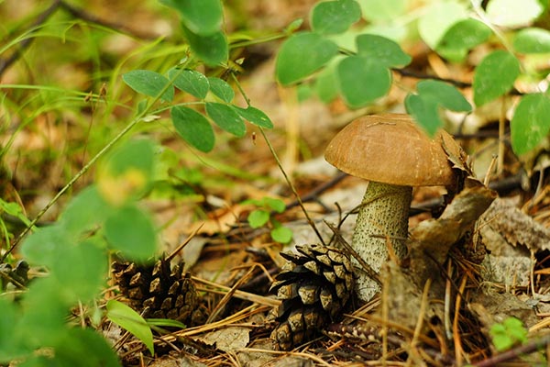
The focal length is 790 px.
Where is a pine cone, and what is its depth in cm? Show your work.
Position in the image: (310, 293)
Edges: (281, 349), (333, 248)
Size in pixels = sqrt((333 - 281)**2 + (349 - 248)**2) = 114 px
Physical size ~ 5.3 cm
Depth = focal length * physical size / size in pixels = 790 * 5.3 / 114 = 36.7 cm
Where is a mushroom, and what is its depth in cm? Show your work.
Position in the image: (389, 182)
Edges: (367, 299), (400, 114)
Size in pixels = sqrt((400 - 367)**2 + (299 - 114)**2) = 188 px
Physical size ~ 8.5 cm
Depth = focal length * physical size / size in pixels = 790 * 8.5 / 188 = 35.7 cm
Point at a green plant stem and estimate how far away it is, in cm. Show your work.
Position in the image: (280, 166)
Edges: (231, 74), (323, 243)
Size in pixels = sqrt((323 - 231)**2 + (243 - 74)**2) = 192 px
Physical size ~ 9.2 cm
Depth = focal length * physical size / size in pixels = 790 * 9.2 / 192 = 37.9 cm
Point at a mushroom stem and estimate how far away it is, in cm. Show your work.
Position in the image: (378, 224)
Edges: (363, 300), (392, 184)
Size in pixels = sqrt((392 - 363)**2 + (300 - 184)**2) = 120 px
Physical size ~ 5.8 cm
Depth = focal length * physical size / size in pixels = 790 * 5.8 / 120 = 38.2 cm
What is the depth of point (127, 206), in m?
0.269
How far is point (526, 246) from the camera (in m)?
0.409
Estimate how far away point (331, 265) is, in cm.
36.9
